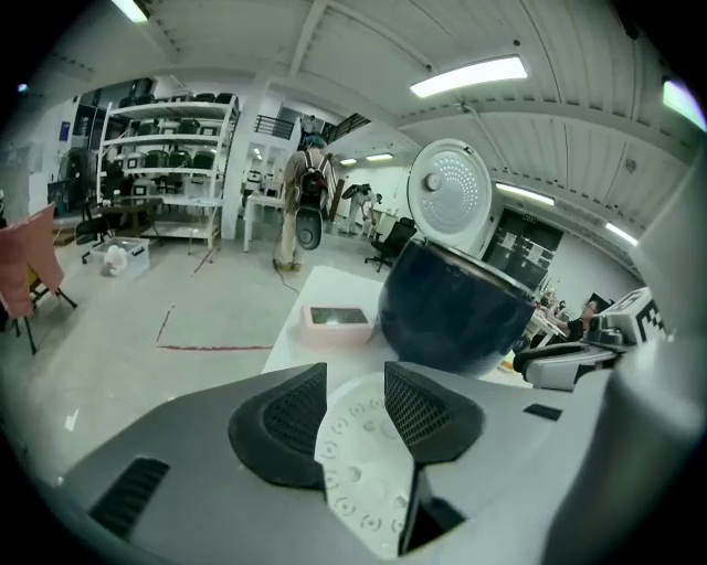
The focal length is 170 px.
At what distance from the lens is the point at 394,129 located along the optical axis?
248.8 centimetres

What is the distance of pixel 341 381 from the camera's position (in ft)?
0.762

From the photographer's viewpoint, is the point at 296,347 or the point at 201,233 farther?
the point at 201,233

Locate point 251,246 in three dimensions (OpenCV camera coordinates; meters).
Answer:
(-1.554, -0.521, 2.253)

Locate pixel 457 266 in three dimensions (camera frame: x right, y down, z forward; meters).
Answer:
(0.131, -0.019, 0.192)

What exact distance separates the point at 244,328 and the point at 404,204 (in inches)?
163.12

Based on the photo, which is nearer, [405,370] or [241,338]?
[405,370]

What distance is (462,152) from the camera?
0.306 metres

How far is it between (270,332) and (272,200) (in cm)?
182.6

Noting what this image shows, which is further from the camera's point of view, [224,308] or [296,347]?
[224,308]

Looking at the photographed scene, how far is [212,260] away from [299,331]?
2087 millimetres

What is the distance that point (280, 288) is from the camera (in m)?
1.626

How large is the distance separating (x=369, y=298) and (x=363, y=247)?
329.2 cm

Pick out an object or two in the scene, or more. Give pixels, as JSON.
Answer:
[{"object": "tray", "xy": [359, 465]}]

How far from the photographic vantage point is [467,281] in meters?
0.185

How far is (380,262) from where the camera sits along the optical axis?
10.233ft

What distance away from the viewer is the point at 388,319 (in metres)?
0.286

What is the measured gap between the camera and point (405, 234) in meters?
3.043
